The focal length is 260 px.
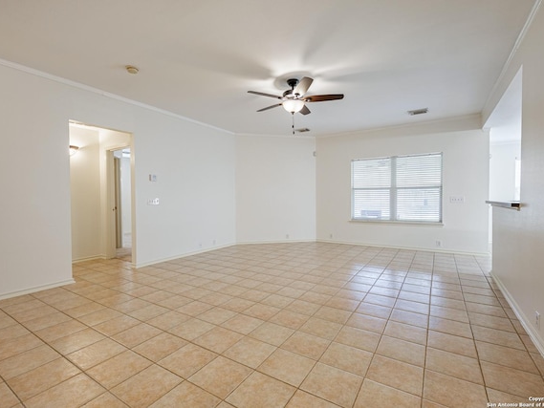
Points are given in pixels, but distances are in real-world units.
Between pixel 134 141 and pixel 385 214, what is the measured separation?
568 cm

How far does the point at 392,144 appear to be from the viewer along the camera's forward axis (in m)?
6.24

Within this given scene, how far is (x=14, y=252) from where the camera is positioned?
313 centimetres

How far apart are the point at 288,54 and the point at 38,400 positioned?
3.62 m

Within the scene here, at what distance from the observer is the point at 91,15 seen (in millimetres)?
2283

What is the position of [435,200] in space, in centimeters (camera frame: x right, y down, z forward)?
(359, -9, 592)

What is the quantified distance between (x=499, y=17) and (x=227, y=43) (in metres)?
2.54

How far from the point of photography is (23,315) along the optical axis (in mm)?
2685

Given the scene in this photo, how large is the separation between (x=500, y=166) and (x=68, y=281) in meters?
9.62

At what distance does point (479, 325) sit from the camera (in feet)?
8.60

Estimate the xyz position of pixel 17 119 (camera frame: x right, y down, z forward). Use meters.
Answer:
(-3.19, -1.05, 3.15)

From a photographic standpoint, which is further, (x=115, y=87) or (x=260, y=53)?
(x=115, y=87)

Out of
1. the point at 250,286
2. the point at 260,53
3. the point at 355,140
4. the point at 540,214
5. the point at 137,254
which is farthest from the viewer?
the point at 355,140

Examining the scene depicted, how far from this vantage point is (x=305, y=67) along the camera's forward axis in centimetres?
328

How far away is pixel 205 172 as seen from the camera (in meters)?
5.90

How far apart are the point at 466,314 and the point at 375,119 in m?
4.06

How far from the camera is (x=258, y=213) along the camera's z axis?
22.7 feet

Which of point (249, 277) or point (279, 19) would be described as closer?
point (279, 19)

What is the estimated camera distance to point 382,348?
221cm

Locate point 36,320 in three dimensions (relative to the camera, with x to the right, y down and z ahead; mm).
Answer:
(-2415, 1195, 2594)

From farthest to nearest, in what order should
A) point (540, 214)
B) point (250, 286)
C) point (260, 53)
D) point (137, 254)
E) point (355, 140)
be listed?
point (355, 140)
point (137, 254)
point (250, 286)
point (260, 53)
point (540, 214)

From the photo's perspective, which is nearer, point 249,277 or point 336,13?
point 336,13

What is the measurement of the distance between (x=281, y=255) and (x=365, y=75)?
143 inches
